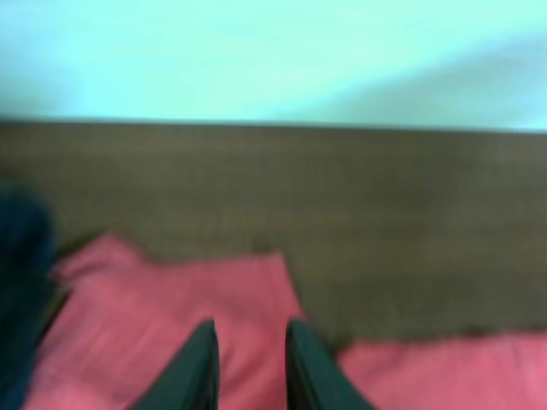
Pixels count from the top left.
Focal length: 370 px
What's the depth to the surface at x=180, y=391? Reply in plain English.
In camera coordinates, the surface at x=180, y=391 has a depth of 60mm.
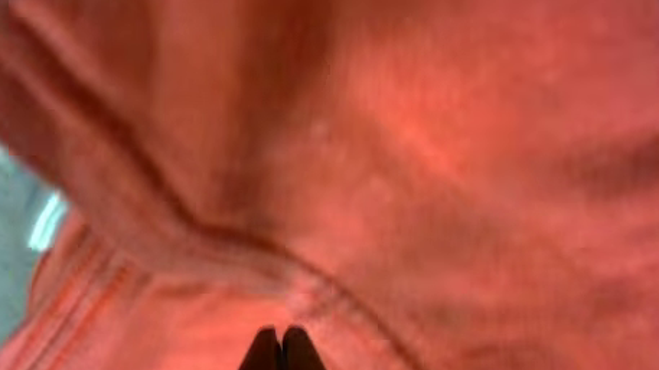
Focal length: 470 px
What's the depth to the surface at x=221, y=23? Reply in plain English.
In camera coordinates, the surface at x=221, y=23 has a depth of 84mm.
